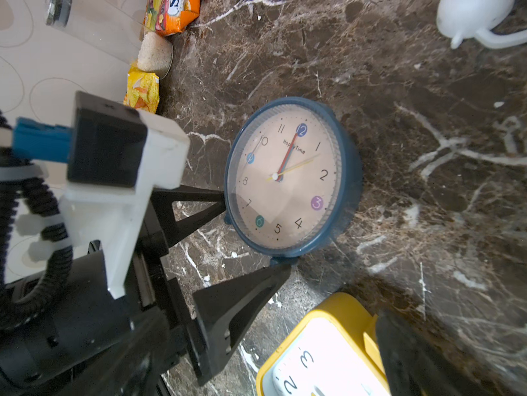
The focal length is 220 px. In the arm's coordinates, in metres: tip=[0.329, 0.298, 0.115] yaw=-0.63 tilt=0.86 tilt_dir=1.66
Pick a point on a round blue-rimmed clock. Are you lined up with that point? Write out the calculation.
Round blue-rimmed clock: pixel (292, 183)
Where the gripper would land if lowered straight down: (352, 281)
Gap right in the image ≈ -0.034 m
Gap up in the image ≈ 0.073 m
Image right, in the arm's axes = (cos(yaw), sin(yaw)) = (cos(-0.63), sin(-0.63)) = (0.808, -0.589)
Image up, in the arm's axes = (-sin(yaw), cos(yaw)) = (0.589, 0.808)
Move = gap right × image right + gap up × image up = -0.034 × (0.808, -0.589) + 0.073 × (0.589, 0.808) = (0.016, 0.079) m
Target = tip + move = (0.329, 0.298) + (0.016, 0.079) = (0.345, 0.377) m
Distance to move = √(0.016² + 0.079²) = 0.081 m
Lined up (within 0.02 m)? 0.081 ≥ 0.02, so no
